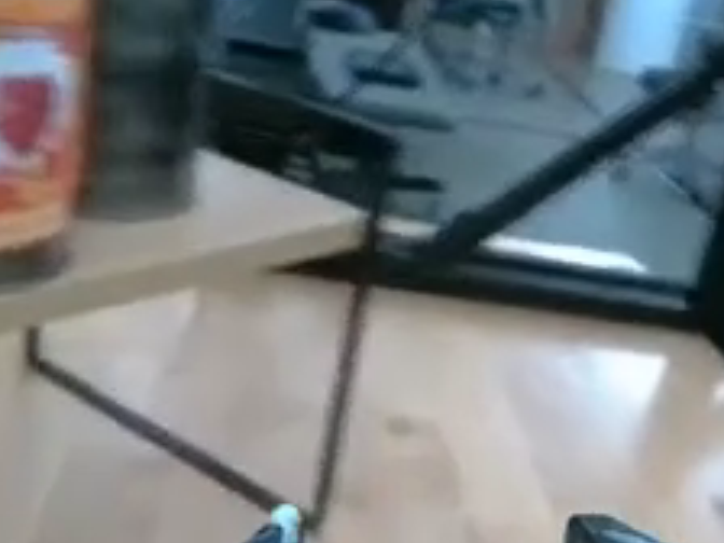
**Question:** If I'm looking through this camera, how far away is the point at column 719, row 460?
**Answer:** Close to 60.7 centimetres.

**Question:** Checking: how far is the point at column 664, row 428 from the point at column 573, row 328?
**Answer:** Best guess: 14.9 centimetres.

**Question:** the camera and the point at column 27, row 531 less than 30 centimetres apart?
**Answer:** nope

